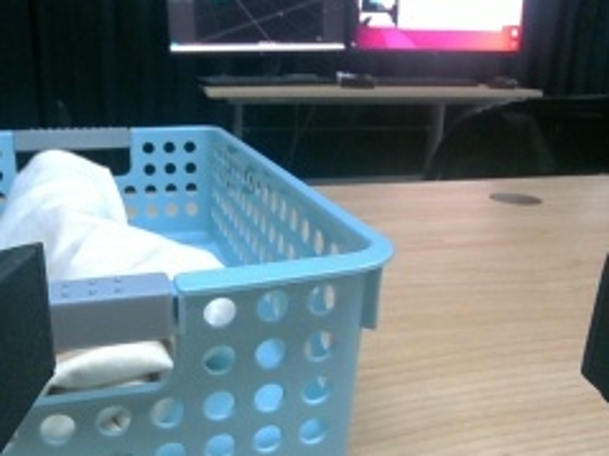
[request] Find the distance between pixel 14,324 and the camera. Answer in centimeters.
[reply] That's 7.7 cm.
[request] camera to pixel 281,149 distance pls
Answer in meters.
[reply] It's roughly 2.126 m from the lens.
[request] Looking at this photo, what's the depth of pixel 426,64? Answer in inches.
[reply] Its depth is about 82.2 in.
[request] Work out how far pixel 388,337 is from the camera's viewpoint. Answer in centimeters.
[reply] Roughly 28.4 cm.
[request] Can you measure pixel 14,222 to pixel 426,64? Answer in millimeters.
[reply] Best guess: 2006 mm.
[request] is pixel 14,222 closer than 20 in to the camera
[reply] Yes
